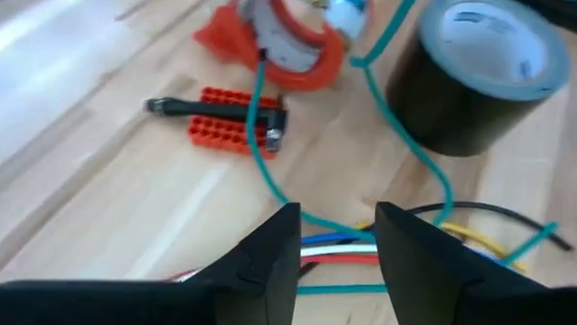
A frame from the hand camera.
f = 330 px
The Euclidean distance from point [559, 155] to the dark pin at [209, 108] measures 11.3 inches.
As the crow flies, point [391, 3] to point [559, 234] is 10.3 inches.
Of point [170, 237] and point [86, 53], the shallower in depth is point [170, 237].
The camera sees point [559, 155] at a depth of 10.5 inches.
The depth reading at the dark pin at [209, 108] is 9.6 inches.
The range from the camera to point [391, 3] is 13.5 inches.
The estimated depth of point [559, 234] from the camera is 9.3 inches.
